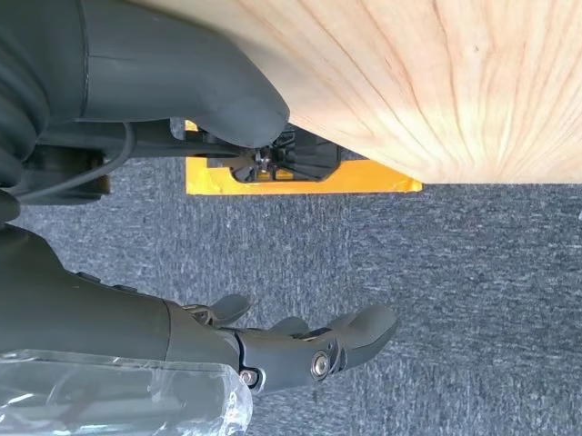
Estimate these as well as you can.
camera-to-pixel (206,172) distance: 889 millimetres.
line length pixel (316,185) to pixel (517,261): 376 millimetres.
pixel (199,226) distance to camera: 907 millimetres.
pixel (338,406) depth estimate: 784 millimetres.
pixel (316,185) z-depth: 777 millimetres.
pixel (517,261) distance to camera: 637 millimetres.
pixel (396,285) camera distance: 723 millimetres.
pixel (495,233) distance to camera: 650 millimetres.
